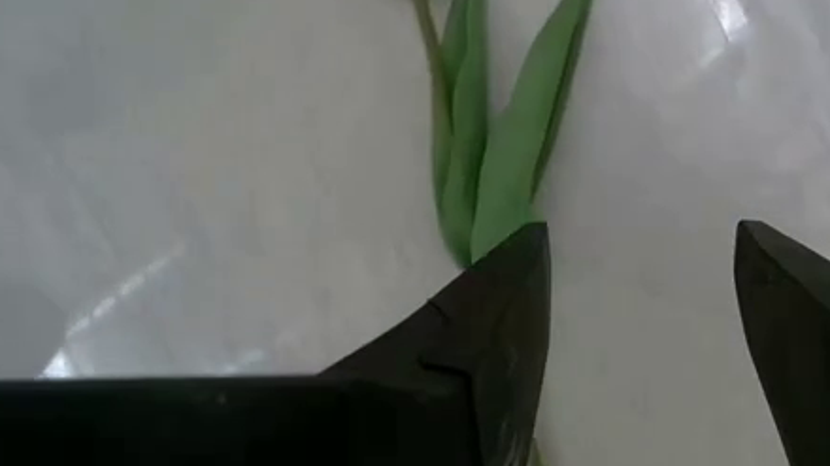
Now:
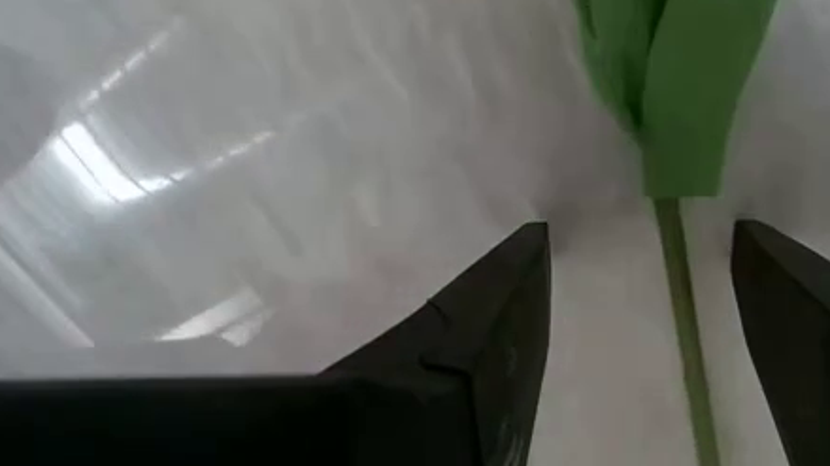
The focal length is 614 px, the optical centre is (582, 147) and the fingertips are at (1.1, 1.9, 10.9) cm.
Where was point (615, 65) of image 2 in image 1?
[453, 236]
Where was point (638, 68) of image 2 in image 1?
[466, 235]
